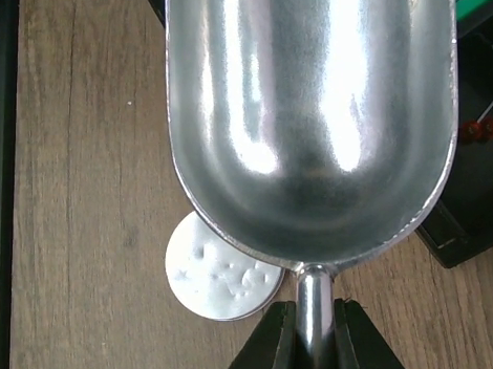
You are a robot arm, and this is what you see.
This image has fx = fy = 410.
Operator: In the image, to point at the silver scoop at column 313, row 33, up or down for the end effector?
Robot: up
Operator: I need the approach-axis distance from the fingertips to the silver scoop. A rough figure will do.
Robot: 26 millimetres
